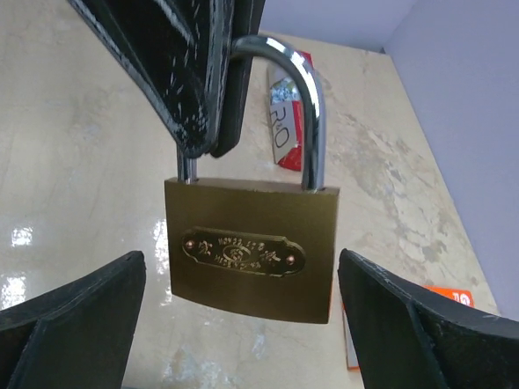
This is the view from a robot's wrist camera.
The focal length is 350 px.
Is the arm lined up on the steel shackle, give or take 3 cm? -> no
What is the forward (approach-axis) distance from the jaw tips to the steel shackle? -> 3.1 cm
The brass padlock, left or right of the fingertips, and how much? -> right 0.4 cm
